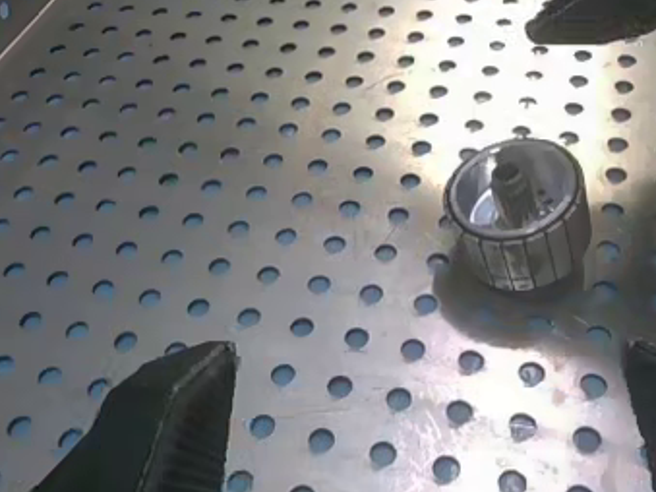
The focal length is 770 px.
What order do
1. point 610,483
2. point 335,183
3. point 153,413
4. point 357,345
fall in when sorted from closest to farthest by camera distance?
point 153,413 → point 610,483 → point 357,345 → point 335,183

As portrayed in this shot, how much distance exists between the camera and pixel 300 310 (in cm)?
20.0

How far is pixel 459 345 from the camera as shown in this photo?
18.9cm

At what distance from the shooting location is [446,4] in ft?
0.96

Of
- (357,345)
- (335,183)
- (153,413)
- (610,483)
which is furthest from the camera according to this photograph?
(335,183)

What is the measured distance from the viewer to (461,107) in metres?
0.25

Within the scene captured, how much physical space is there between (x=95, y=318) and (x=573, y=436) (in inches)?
4.98

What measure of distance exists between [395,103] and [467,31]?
0.05 metres

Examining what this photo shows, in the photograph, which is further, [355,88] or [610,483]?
[355,88]

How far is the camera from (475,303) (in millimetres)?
197

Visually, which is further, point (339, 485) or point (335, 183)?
point (335, 183)

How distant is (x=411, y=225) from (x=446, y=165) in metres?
0.03

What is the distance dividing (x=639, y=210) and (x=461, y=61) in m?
0.09

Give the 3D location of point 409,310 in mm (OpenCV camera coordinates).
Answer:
(21, 17, 197)

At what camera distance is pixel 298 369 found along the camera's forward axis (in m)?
0.19

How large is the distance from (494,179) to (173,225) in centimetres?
9.5

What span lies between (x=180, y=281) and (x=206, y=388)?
0.405ft

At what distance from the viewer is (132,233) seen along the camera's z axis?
227 millimetres

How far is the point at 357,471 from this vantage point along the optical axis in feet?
0.55

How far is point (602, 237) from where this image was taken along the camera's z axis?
20.9 cm

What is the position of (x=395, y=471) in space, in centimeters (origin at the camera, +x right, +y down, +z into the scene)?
(1.5, 5.1, 16.8)

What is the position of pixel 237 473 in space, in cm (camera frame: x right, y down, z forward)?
(-2.0, 5.2, 17.1)

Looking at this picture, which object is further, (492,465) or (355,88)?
(355,88)
